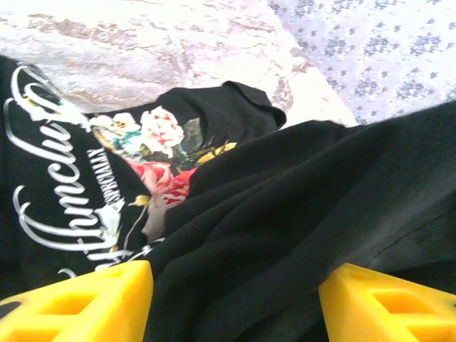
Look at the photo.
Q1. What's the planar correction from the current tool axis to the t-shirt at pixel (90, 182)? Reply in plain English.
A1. It's 10.9 centimeters left and 2.6 centimeters down in the gripper's frame.

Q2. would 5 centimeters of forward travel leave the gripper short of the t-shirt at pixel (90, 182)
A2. Yes.

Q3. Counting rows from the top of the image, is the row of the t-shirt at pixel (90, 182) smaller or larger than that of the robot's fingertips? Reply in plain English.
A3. The row number is smaller for the t-shirt at pixel (90, 182).

